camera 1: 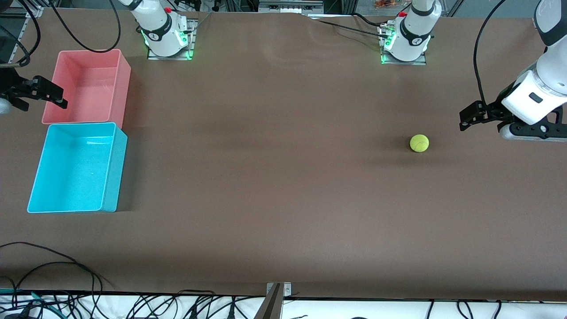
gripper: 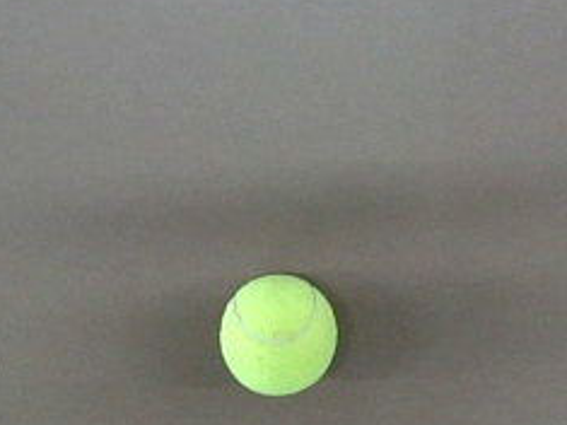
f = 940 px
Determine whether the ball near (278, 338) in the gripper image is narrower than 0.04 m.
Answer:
nope
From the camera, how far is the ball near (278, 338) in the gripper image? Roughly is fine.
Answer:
roughly 0.50 m
